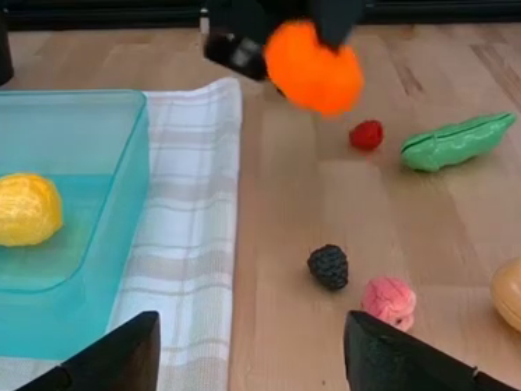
From the lens, the blackberry is about 263 millimeters away.
The real width of the blackberry is roughly 22 millimeters.
